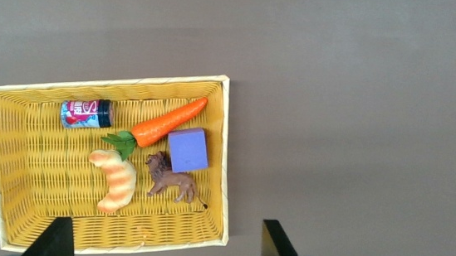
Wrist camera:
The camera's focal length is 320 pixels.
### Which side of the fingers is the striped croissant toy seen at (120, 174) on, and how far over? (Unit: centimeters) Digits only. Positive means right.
-10.9

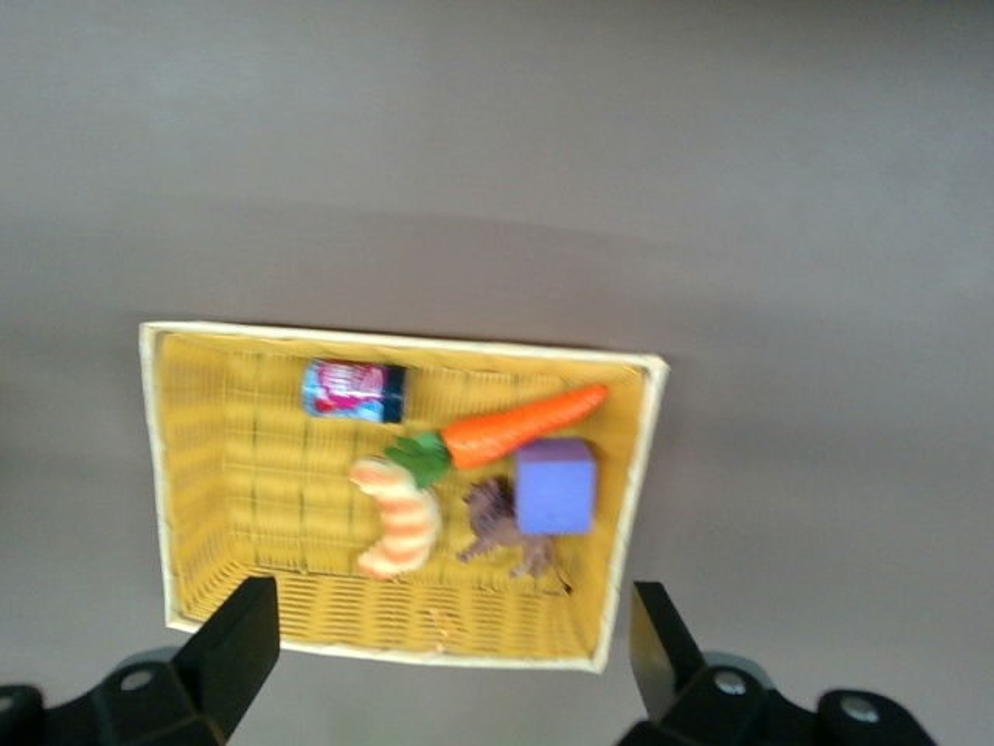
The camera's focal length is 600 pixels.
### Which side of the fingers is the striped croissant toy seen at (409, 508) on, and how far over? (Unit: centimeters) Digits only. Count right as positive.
-6.4

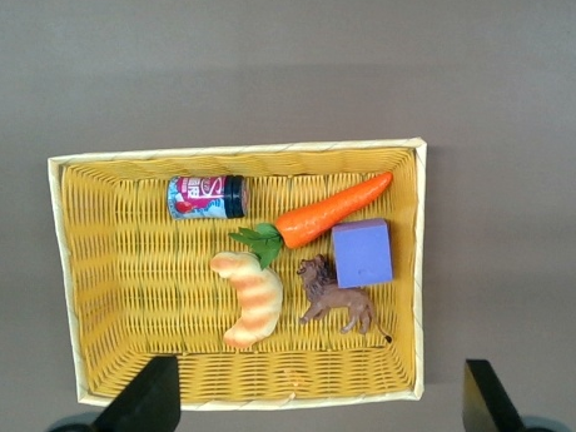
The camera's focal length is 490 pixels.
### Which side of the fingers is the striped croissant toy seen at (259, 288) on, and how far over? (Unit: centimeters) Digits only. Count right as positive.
-9.7

